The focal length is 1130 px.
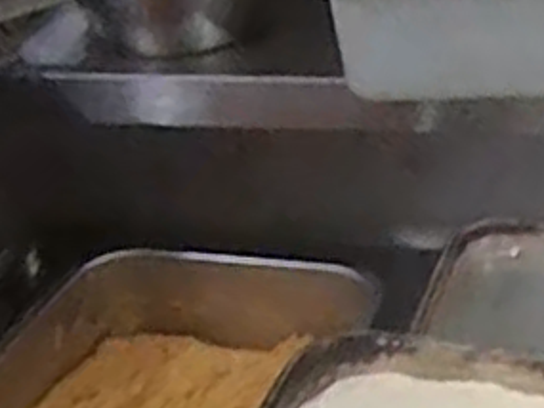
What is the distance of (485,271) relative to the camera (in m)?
0.779

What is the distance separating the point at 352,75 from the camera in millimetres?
779

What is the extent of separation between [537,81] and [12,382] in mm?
435

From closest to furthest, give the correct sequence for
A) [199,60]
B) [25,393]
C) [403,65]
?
[403,65] < [25,393] < [199,60]

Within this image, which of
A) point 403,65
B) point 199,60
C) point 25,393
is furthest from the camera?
point 199,60

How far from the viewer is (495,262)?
0.787 meters

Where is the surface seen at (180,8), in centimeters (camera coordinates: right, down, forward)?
(-7.2, -15.4, 89.0)

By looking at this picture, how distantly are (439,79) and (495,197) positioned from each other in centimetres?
27.5

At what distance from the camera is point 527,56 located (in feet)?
2.295

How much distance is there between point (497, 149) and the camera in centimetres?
95.3

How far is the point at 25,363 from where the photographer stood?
2.811ft

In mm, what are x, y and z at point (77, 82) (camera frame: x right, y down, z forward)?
(-150, -94, 880)

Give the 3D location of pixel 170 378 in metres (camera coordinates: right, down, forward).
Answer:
(-0.079, 0.136, 0.883)

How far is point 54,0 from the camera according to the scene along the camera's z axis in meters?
0.947

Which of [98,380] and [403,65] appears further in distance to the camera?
[98,380]

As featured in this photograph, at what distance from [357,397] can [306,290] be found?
0.258 meters

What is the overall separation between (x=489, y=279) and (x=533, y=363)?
170mm

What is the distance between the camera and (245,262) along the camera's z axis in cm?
89.9

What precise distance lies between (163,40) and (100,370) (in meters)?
0.270

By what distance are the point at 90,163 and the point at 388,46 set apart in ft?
1.611

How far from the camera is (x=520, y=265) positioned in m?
0.791
